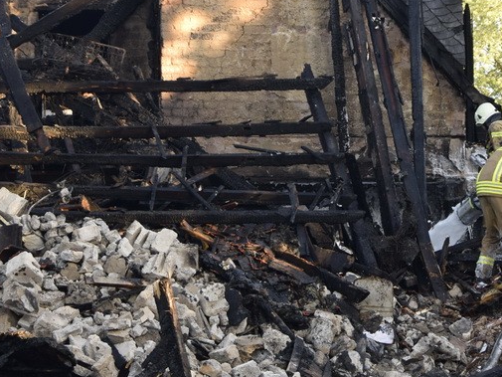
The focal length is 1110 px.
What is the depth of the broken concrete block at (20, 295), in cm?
735.5
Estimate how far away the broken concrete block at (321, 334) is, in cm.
857.0
